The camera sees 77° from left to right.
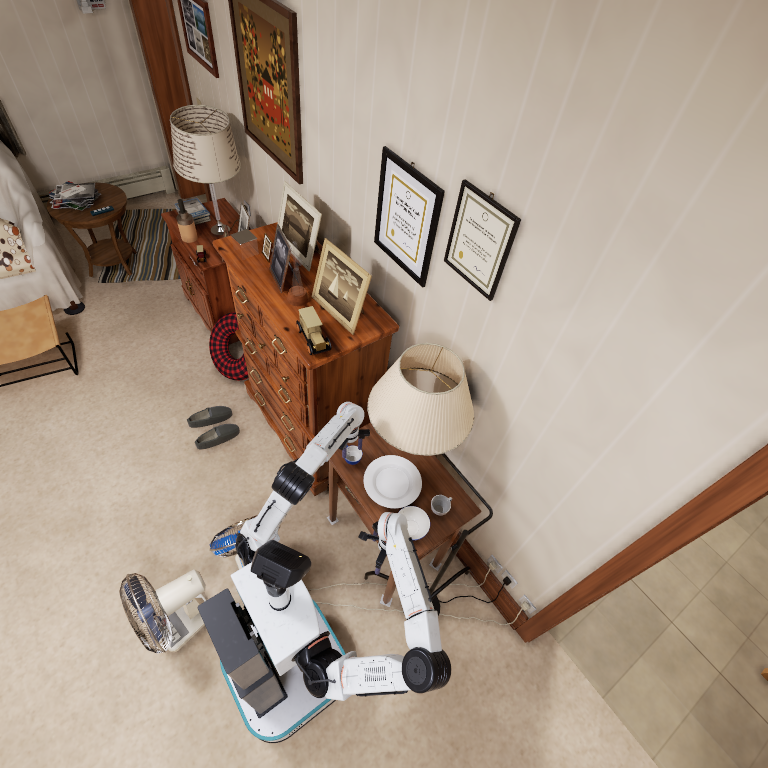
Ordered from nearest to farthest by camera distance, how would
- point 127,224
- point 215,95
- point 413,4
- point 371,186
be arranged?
point 413,4 → point 371,186 → point 215,95 → point 127,224

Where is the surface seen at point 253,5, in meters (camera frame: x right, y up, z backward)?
(-0.603, 1.747, -2.211)

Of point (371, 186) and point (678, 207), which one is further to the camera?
point (371, 186)

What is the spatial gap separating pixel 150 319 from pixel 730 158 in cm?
380.1

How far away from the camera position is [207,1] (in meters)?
2.61

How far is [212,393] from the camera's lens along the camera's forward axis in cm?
340.1

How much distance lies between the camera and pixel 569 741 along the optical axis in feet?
7.62

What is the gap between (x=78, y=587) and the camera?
8.336 feet

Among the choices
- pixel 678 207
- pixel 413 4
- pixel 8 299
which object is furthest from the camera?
pixel 8 299

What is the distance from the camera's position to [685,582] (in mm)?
2868

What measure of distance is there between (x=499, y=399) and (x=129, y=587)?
1.76m

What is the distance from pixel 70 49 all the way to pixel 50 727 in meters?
4.57

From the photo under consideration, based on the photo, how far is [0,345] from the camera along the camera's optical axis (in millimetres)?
3072

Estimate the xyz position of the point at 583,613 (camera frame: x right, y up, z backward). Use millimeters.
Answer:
(1125, -1294, -2701)

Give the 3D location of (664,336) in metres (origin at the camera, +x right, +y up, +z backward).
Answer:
(0.726, 0.123, -1.240)

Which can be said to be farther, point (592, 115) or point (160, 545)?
point (160, 545)

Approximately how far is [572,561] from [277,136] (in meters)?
2.52

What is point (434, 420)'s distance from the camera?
180.5 cm

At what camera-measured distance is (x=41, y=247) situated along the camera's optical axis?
3339 mm

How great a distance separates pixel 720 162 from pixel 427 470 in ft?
5.36

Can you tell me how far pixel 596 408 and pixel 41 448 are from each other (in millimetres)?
3219

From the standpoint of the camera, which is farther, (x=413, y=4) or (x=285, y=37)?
(x=285, y=37)

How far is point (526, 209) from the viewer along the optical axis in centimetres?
143.4
